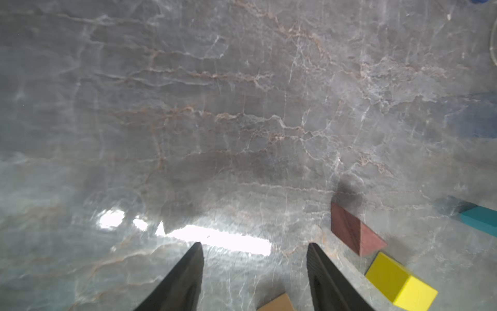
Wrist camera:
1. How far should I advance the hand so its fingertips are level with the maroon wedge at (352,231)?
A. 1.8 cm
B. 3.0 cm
B
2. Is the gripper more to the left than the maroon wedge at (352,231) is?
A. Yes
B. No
A
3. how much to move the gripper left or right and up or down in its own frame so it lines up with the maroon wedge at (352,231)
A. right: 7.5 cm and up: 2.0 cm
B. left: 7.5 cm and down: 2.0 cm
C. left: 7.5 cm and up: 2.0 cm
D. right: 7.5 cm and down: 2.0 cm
D
